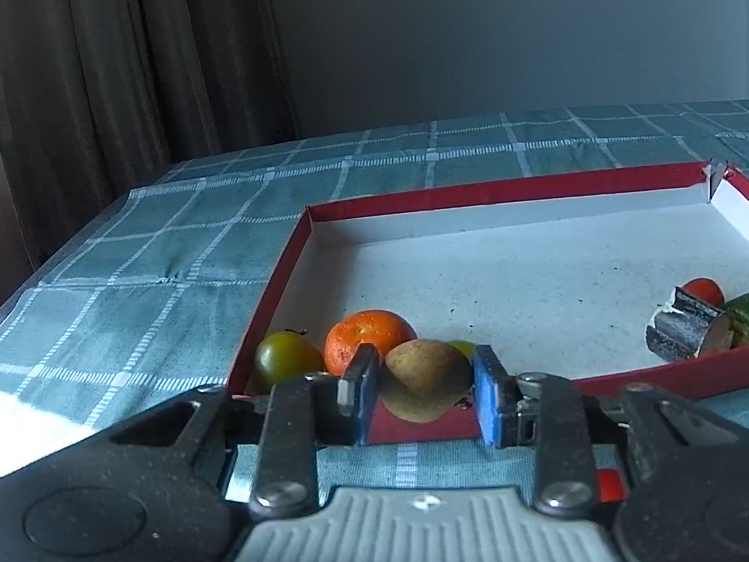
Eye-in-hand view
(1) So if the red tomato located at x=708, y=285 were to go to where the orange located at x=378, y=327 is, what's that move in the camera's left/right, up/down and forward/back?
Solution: 167 millimetres left / 15 millimetres down / 9 millimetres back.
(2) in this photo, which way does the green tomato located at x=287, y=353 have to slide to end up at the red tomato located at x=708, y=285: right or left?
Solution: Right.
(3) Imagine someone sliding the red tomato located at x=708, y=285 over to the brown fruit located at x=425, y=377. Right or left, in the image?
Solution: Left.
